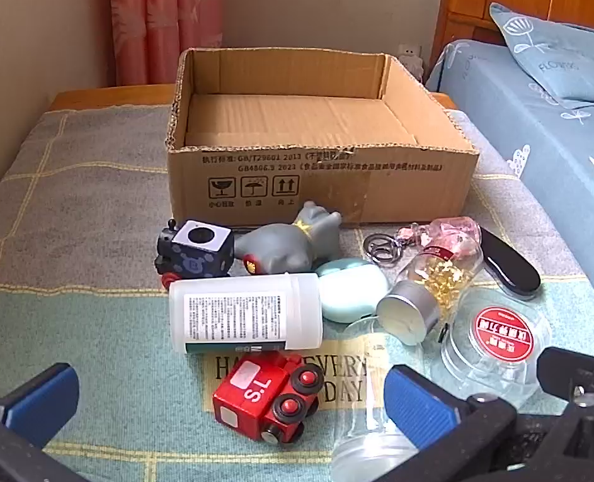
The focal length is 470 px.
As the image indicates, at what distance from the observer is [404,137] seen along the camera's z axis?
1.653ft

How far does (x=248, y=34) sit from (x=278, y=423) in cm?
144.9

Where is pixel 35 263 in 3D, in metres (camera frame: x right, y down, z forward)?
(-0.205, 0.017, 0.329)

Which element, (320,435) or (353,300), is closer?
(320,435)

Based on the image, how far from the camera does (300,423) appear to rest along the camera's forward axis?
248 mm

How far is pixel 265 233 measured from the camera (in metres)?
0.326

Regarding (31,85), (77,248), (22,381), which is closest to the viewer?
(22,381)

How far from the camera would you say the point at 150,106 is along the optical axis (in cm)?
53.3

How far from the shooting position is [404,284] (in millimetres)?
303

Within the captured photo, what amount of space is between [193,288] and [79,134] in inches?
12.64

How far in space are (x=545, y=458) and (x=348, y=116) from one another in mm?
501

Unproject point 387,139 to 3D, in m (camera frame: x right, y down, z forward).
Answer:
(0.099, -0.109, 0.495)

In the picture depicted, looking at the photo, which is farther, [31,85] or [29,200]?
[31,85]

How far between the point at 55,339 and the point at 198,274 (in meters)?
0.110

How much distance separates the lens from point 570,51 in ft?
3.807

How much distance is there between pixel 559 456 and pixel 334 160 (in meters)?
0.300

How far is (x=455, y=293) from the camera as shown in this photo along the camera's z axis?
308mm

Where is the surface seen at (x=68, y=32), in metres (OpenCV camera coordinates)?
(-0.341, -0.329, 0.611)

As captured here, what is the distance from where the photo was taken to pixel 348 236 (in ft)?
1.297

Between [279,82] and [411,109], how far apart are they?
6.49 inches

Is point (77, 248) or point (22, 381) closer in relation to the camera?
point (22, 381)

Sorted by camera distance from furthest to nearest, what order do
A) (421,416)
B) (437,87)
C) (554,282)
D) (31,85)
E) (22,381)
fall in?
(437,87) > (31,85) > (554,282) > (22,381) > (421,416)

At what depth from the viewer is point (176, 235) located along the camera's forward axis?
0.990 ft
